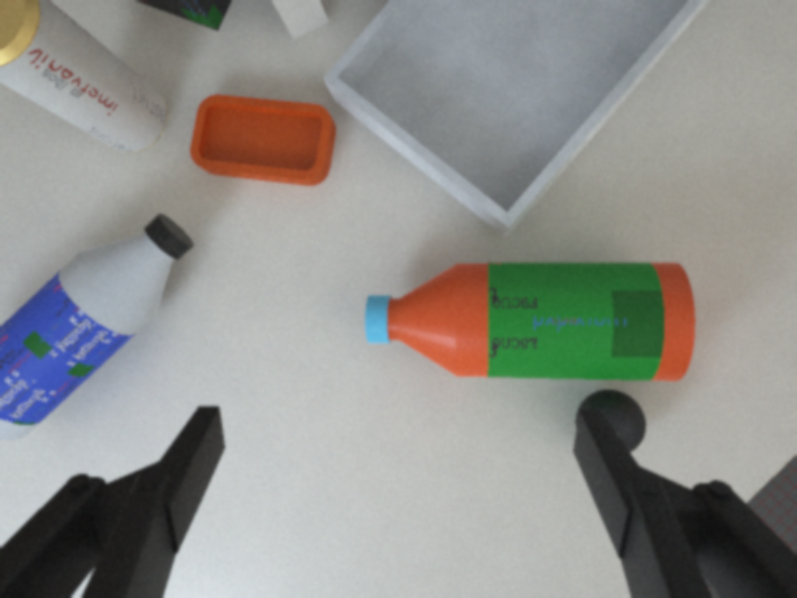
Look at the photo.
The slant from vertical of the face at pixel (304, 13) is 0 deg.
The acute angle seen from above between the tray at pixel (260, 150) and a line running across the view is 9 deg.
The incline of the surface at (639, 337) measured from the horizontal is 18 deg.
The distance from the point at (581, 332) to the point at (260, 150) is 25.0 cm.
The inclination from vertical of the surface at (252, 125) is 90 deg.
